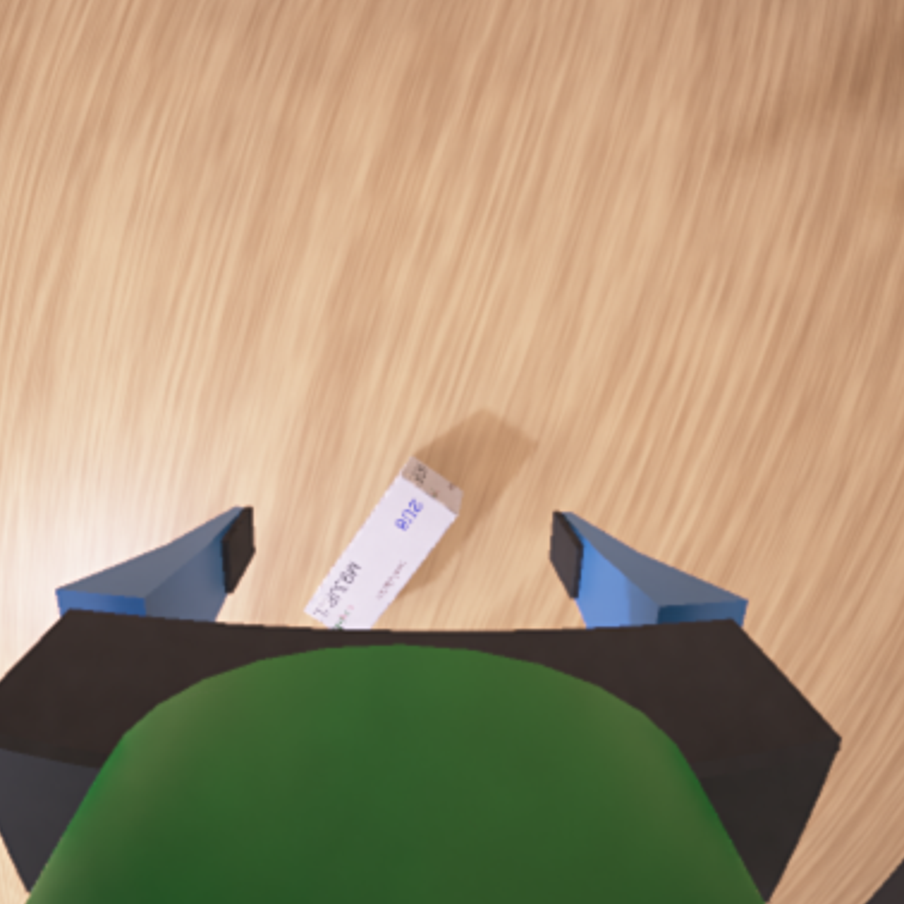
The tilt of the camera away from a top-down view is 14°.
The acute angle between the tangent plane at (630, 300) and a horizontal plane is 0°.
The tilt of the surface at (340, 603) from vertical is 90°.
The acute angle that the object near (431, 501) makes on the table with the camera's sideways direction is 55°.
